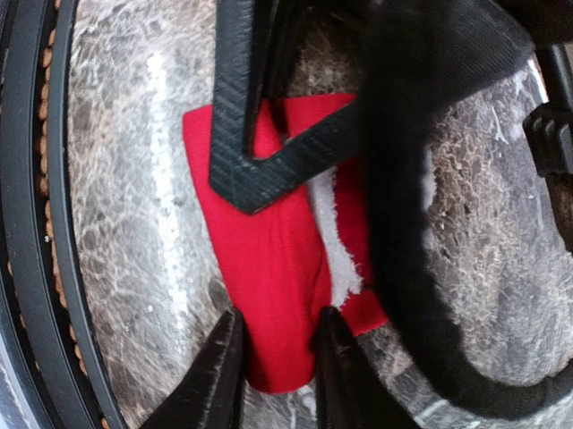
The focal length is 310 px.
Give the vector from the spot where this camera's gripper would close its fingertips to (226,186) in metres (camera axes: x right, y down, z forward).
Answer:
(-0.015, -0.038, 0.001)

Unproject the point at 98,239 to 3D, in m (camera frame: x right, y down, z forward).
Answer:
(-0.067, 0.009, 0.101)

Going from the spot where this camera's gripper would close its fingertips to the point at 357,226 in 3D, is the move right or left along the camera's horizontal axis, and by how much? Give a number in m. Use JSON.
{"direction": "right", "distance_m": 0.027}

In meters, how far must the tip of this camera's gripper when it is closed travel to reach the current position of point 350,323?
0.035

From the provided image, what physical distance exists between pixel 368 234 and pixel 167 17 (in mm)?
113

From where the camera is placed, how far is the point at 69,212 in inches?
3.91

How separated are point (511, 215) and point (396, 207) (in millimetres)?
62

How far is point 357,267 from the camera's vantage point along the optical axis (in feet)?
0.349

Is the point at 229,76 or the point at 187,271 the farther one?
the point at 187,271

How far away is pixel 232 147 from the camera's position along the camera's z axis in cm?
7.6

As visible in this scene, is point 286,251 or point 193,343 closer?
point 286,251

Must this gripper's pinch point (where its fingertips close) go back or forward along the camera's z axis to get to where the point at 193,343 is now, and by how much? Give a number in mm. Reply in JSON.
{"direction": "forward", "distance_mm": 25}

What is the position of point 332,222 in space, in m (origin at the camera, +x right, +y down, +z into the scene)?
(0.019, 0.003, 0.105)

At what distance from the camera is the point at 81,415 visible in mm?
104

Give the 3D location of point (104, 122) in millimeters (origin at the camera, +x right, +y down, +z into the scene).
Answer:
(-64, -34, 98)

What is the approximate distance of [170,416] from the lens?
41 mm

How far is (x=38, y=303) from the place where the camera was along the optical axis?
100 mm

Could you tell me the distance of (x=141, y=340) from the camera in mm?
104

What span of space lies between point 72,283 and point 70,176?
4.2 centimetres

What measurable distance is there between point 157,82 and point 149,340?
9.7 cm

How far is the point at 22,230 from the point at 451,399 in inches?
8.29

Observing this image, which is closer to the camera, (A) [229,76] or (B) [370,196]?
(A) [229,76]

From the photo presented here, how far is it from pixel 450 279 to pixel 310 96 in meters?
0.090

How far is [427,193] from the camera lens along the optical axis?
107 millimetres

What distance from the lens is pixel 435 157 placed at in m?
0.106
